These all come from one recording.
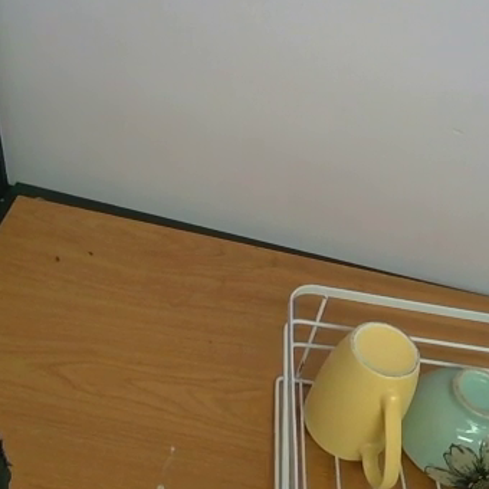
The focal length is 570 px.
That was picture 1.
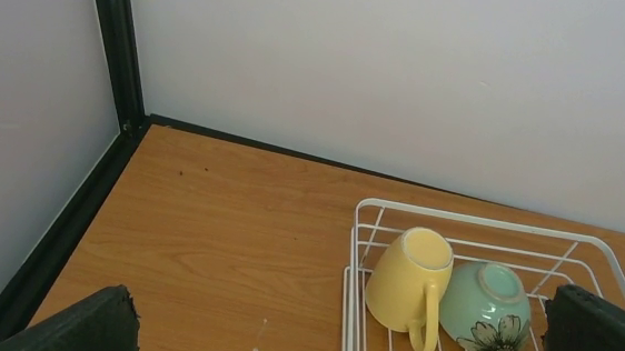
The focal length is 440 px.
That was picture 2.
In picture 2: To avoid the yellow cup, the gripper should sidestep left.
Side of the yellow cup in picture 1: right.
